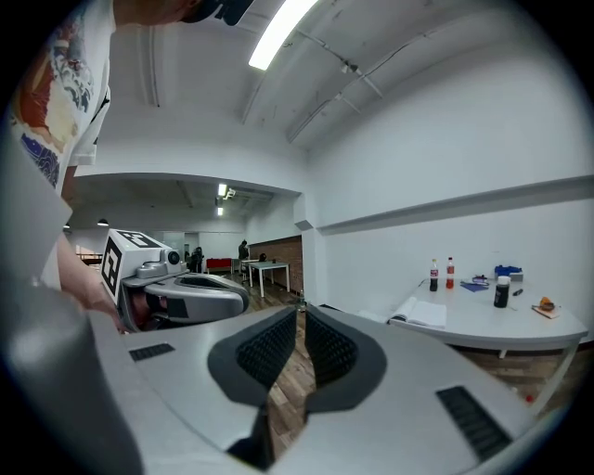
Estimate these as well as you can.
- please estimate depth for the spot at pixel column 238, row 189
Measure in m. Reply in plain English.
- Its depth is about 3.79 m.
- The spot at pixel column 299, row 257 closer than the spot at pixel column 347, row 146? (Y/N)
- N
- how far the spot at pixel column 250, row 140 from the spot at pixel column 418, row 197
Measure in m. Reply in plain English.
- Around 2.51 m, point to point.
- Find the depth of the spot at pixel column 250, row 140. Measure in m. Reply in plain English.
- I'd estimate 2.01 m.
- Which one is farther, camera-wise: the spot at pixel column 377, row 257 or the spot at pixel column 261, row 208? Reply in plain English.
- The spot at pixel column 261, row 208, by depth.
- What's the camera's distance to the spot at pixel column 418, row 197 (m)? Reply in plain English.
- 1.12 m or so.
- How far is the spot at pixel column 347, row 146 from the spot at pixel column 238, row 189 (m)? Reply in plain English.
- Estimated: 3.15 m.
